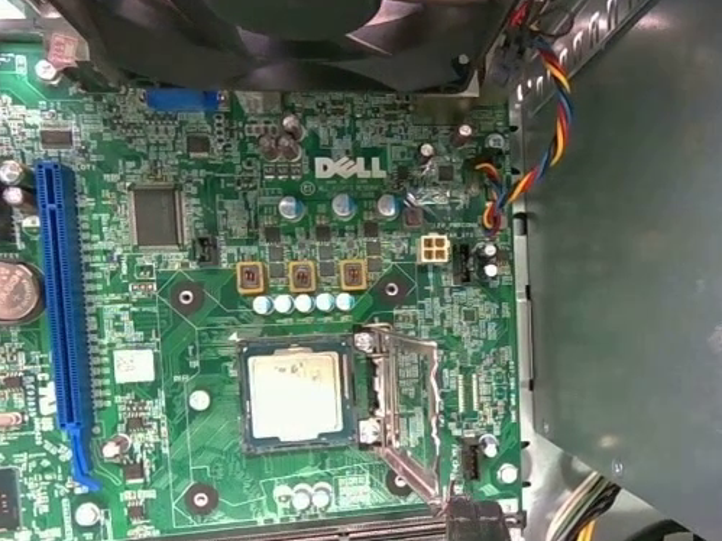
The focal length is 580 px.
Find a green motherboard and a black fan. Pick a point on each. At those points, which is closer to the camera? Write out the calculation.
Green motherboard: at (294, 313), depth ≈ 21.6 cm
Black fan: at (407, 38), depth ≈ 15.5 cm
Compare the depths: 15.5 < 21.6
Closer to the camera: black fan
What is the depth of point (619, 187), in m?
0.160
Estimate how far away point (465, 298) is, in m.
0.229
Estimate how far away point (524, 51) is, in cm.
13.0
